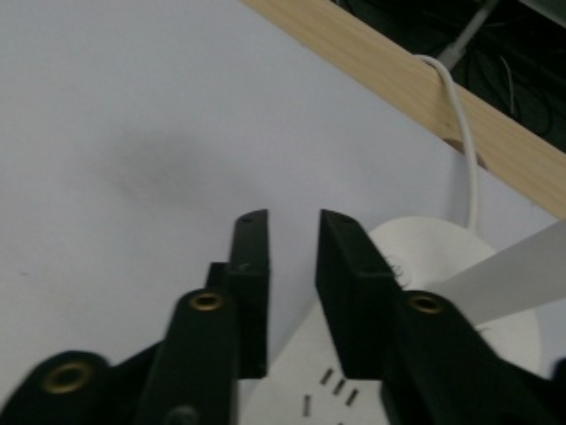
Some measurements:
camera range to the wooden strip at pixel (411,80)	34 cm.
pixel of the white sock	White sock not found.
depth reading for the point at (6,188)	20 cm.
